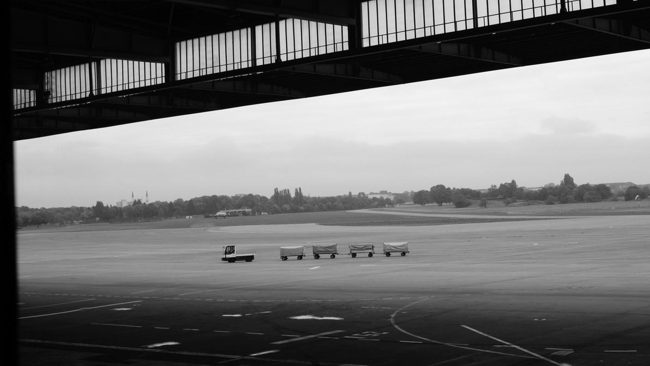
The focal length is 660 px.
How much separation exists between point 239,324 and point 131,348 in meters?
4.50

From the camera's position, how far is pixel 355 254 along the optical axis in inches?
2240

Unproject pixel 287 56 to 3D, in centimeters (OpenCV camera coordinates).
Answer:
(-203, -681, 3538)

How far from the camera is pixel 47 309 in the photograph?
30359 mm

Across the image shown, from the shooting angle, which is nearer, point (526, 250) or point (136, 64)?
point (136, 64)

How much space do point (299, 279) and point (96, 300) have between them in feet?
38.0

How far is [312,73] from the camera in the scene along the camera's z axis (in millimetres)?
35969

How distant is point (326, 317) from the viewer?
23828 millimetres

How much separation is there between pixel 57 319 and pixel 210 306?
20.5ft

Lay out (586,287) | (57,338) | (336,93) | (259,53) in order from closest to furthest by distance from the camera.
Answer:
(57,338)
(586,287)
(259,53)
(336,93)

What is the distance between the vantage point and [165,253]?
249 ft

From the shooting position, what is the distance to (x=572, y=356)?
1564 centimetres

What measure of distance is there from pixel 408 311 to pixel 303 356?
25.9 ft

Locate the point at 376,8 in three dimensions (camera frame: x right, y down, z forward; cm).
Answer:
(255, -857, 3228)

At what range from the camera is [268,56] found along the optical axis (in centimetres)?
3609

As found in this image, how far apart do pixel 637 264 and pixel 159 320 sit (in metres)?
27.7

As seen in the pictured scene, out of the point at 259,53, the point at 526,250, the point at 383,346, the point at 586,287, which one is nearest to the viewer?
the point at 383,346

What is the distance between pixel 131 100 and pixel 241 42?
11345 mm

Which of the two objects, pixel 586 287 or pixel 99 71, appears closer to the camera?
pixel 586 287

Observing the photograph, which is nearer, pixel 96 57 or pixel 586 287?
pixel 586 287

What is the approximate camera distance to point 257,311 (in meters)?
26.3

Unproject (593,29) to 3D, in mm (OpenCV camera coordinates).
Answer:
(11331, -6479, 27703)

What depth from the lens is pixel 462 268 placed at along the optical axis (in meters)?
41.2
